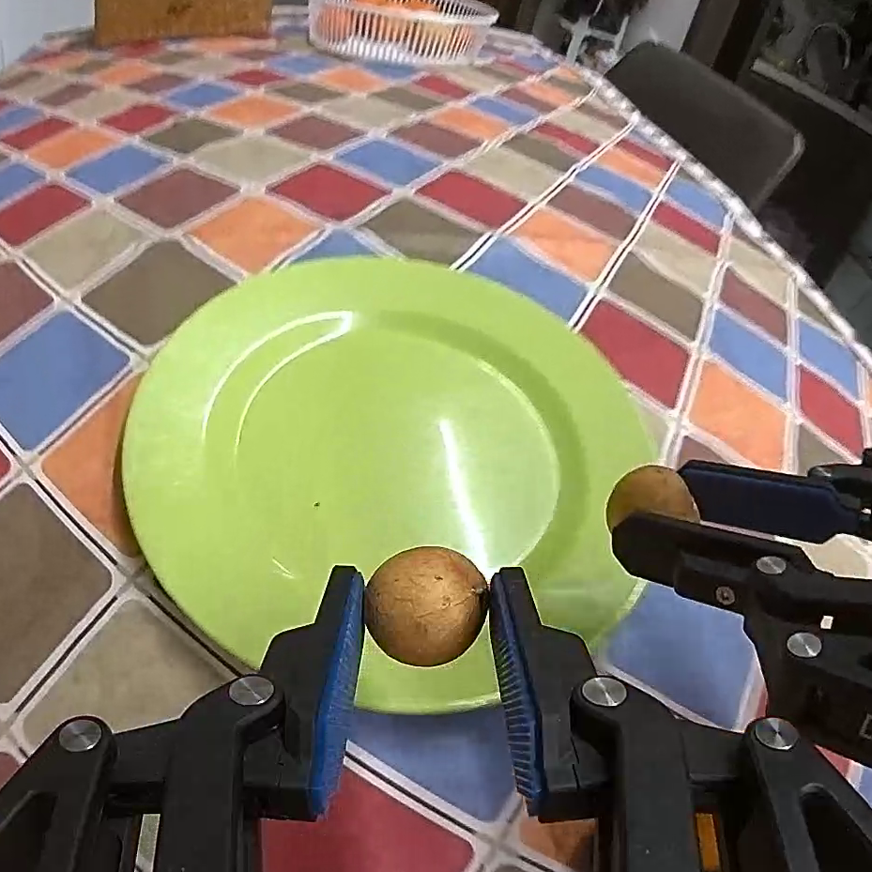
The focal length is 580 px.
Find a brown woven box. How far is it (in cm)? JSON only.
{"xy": [226, 0], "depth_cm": 58.5}
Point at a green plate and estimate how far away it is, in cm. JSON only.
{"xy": [357, 411], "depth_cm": 25.0}
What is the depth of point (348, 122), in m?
0.463
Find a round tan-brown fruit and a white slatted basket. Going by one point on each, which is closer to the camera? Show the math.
Round tan-brown fruit: at (424, 597), depth ≈ 11.4 cm
White slatted basket: at (377, 30), depth ≈ 59.2 cm
Compare the depths: 11.4 < 59.2
Closer to the camera: round tan-brown fruit
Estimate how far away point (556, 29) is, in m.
1.729
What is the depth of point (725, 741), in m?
0.068
